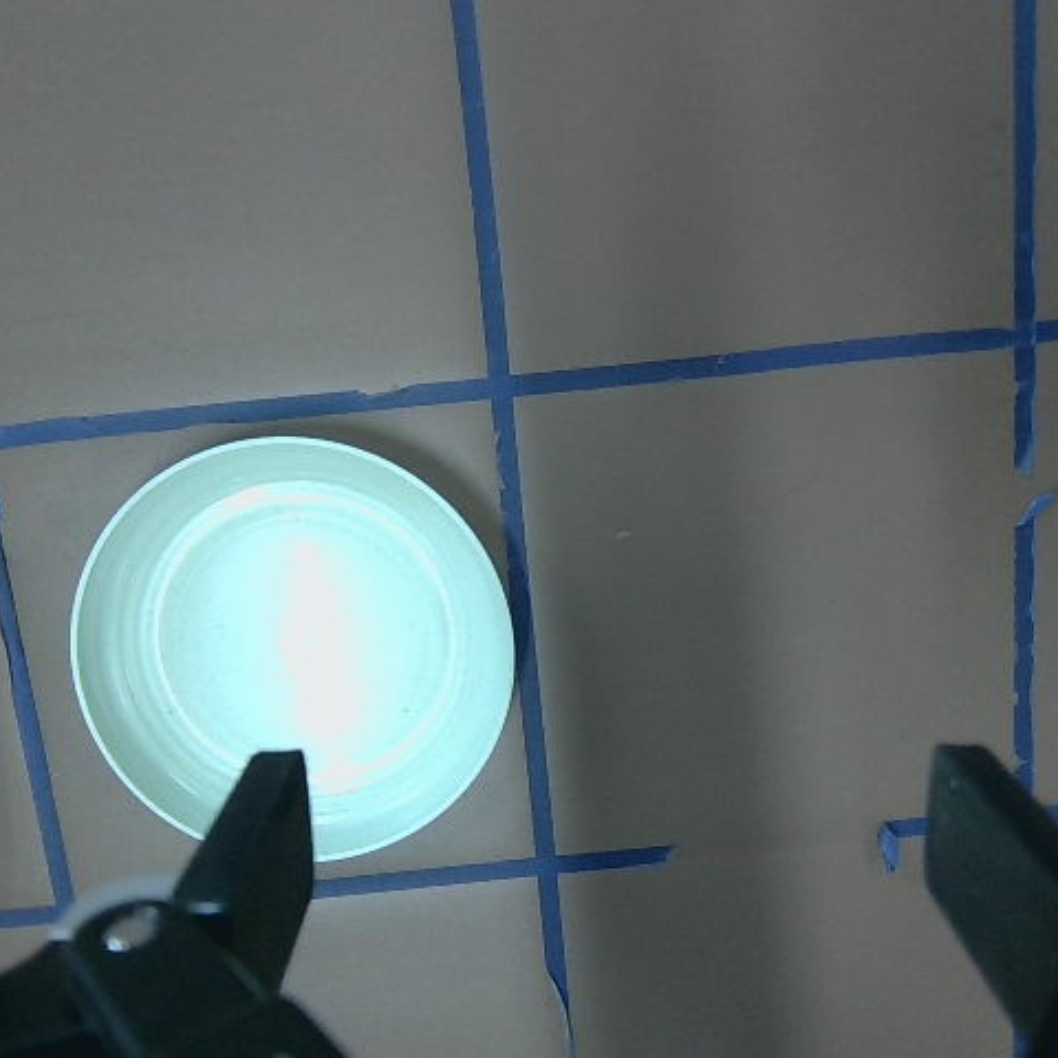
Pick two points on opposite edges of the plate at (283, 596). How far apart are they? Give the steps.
Actual span ≈ 19.8 cm
Edge pixels: (76, 605), (512, 683)
Span in the image = √((512 - 76)² + (683 - 605)²) = 443 px
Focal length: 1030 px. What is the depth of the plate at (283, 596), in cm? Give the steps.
Distance = focal length × actual span / span in the image = 1030 × 19.8 / 443 = 46.0 cm
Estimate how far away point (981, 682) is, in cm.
49.7
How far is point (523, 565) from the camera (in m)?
0.48
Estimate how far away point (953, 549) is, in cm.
48.4
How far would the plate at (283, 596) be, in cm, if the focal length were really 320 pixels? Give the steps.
Distance = focal length × actual span / span in the image = 320 × 19.8 / 443 = 14.3 cm
